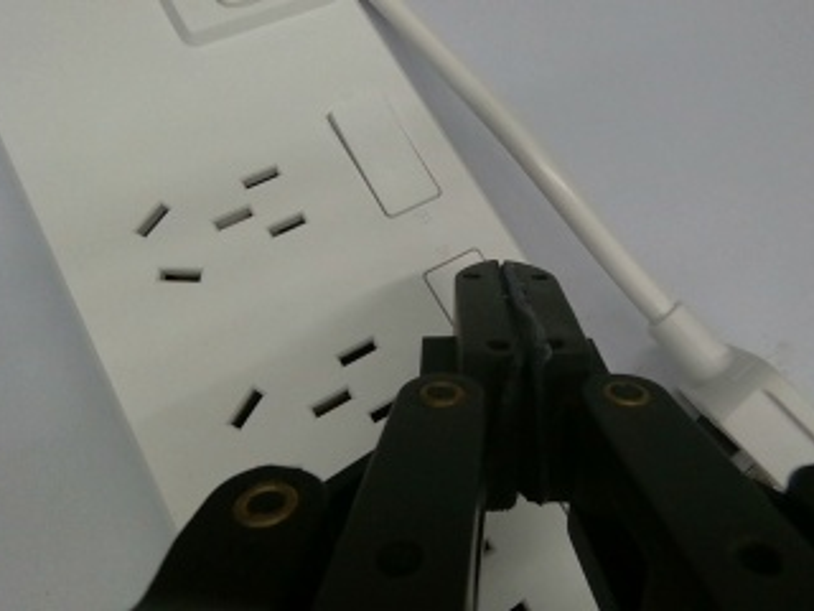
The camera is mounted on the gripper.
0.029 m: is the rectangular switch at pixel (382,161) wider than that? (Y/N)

N.

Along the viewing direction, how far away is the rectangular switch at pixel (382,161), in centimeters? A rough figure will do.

12 cm.

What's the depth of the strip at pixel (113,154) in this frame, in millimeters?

116 mm.

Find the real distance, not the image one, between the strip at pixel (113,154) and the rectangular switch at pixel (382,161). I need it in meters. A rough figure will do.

0.06 m.

